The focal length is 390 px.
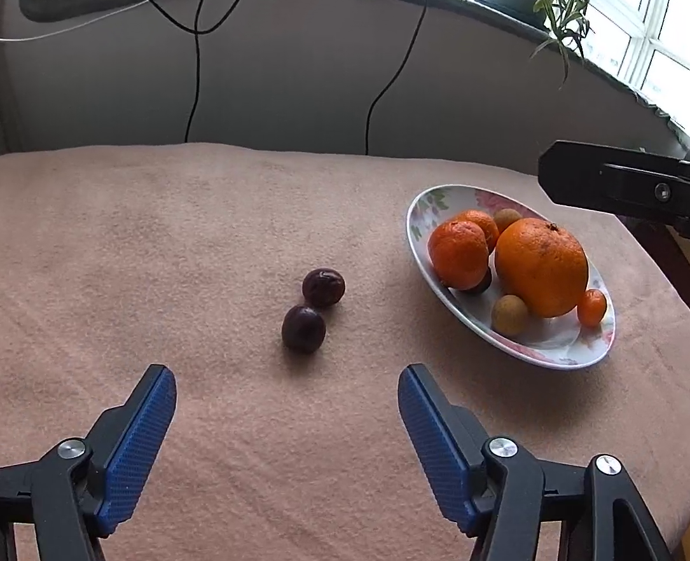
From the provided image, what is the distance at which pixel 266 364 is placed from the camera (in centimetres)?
19.0

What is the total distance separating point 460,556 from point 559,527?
6.6 cm

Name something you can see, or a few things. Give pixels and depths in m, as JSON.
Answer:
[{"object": "pink cloth", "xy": [105, 259], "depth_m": 0.205}]

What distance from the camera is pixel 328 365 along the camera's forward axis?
19.9 centimetres

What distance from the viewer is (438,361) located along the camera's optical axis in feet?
0.712

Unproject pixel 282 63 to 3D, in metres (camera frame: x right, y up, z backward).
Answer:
(-0.067, 0.257, -0.409)

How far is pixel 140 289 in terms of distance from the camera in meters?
0.198

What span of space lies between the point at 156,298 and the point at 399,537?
6.81 inches

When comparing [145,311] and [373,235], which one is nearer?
[145,311]

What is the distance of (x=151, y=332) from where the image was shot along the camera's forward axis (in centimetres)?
18.2

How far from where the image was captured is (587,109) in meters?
0.607

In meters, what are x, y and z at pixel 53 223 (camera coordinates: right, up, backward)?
(-0.197, 0.038, -0.211)

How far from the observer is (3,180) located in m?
0.225

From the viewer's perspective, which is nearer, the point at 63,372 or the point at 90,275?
the point at 63,372

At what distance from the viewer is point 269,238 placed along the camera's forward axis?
10.07 inches

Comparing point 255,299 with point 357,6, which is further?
point 357,6

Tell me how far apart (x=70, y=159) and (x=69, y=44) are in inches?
7.33

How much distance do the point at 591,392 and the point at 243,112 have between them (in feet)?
1.506
